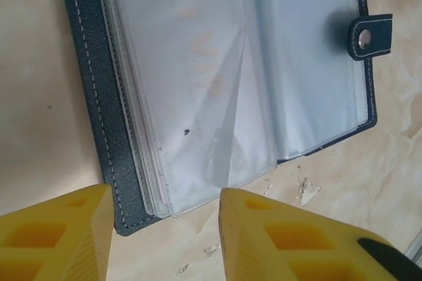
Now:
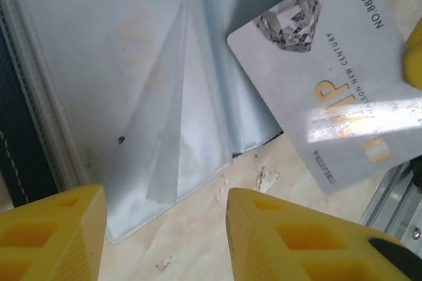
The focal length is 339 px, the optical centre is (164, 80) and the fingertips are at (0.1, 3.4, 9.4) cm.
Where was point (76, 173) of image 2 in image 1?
[151, 154]
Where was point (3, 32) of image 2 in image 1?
[108, 42]
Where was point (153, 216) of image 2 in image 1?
[206, 200]
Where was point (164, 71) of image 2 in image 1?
[223, 81]
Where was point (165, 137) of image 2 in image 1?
[221, 134]
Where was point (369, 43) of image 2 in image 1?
[401, 63]
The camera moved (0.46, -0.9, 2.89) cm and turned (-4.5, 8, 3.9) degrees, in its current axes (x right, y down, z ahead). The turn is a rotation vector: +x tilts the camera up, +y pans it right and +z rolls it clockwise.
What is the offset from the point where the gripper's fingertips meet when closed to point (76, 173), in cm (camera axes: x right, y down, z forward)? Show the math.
Match in image 1: (151, 154)
Lens distortion: small
Corrected for the turn = (151, 154) rotated by (4.5, -8, -3.9) degrees = (108, 130)
Disparity in y = 130 - 173 = -43 px
Pixels from centre = 130 - 80 = 50 px
Depth = (focal length × move down - pixels from centre × move ahead) / disparity = (339 × (-0.9) - 50 × 2.89) / (-43) = (-305.1 - 144.5) / (-43) = -449.6 / (-43) = 10.5 cm
Right of the camera = (x - centre x) × depth / focal length = (76 - 164) × 10.5 / 339 = -2.7 cm
Down from the camera = (y - centre y) × depth / focal length = (173 - 80) × 10.5 / 339 = 2.9 cm
From the fingertips = (right, down, depth) - fingertips = (-2.7, 2.9, 10.5) - (0.1, 3.4, 9.4) = (-2.8, -0.5, 1.1) cm
Is that point where the fingertips would close? maybe
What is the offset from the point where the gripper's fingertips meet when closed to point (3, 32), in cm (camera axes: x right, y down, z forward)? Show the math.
Match in image 1: (108, 42)
Lens distortion: small
Corrected for the turn = (108, 42) rotated by (4.5, -8, -3.9) degrees = (53, 19)
Disparity in x = 53 - 3 = 50 px
Pixels from centre = 53 - 164 = -111 px
Depth = (focal length × move right - pixels from centre × move ahead) / disparity = (339 × 0.46 - (-111) × 2.89) / 50 = (155.94 - (-320.79)) / 50 = 476.73 / 50 = 9.5 cm
Right of the camera = (x - centre x) × depth / focal length = (3 - 164) × 9.5 / 339 = -4.5 cm
Down from the camera = (y - centre y) × depth / focal length = (32 - 80) × 9.5 / 339 = -1.3 cm
From the fingertips = (right, down, depth) - fingertips = (-4.5, -1.3, 9.5) - (0.1, 3.4, 9.4) = (-4.6, -4.7, 0.1) cm
Is that point where the fingertips would close? no
